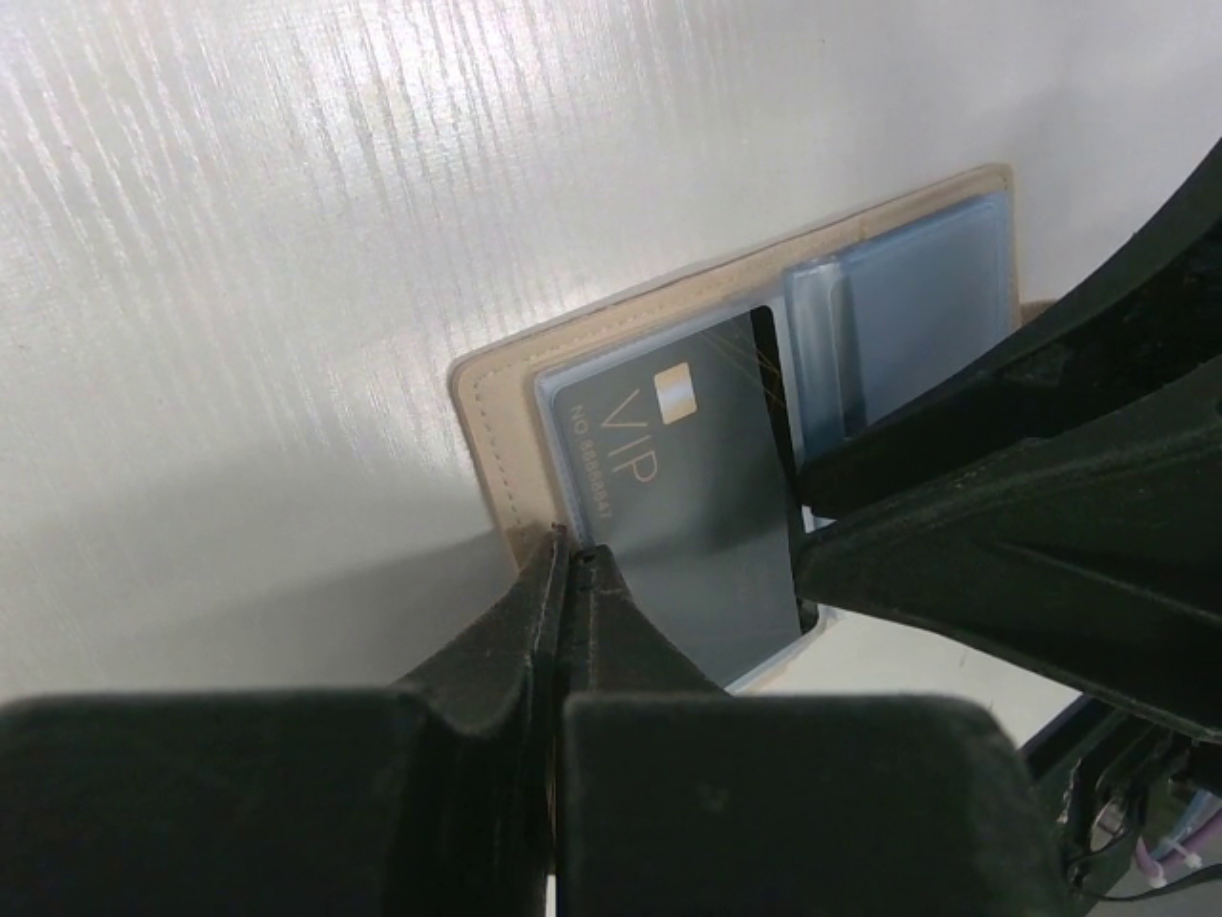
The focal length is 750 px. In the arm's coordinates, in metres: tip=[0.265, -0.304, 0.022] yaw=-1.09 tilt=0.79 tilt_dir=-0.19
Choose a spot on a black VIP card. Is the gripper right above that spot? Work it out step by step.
Black VIP card: pixel (673, 469)
Where the gripper would land: (568, 551)
Offset right in the image ≈ 0.022 m
Offset up in the image ≈ 0.016 m
Image right, in the arm's axes = (cos(yaw), sin(yaw)) = (cos(-1.09), sin(-1.09)) = (0.462, -0.887)
Image up, in the arm's axes = (-sin(yaw), cos(yaw)) = (0.887, 0.462)
Move = offset right · image right + offset up · image up = 0.022 · (0.462, -0.887) + 0.016 · (0.887, 0.462) = (0.024, -0.012) m
Goal = tip + move = (0.265, -0.304) + (0.024, -0.012) = (0.289, -0.316) m
Distance to move = √(0.024² + (-0.012)²) = 0.027 m
Lined up (within 0.02 m)? 0.027 ≥ 0.02, so no
